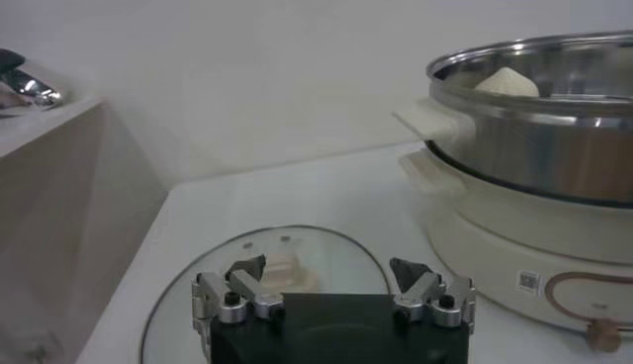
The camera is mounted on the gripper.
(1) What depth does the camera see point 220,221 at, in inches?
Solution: 21.3 in
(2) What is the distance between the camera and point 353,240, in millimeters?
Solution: 456 mm
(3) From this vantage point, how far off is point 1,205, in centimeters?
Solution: 68.3 cm
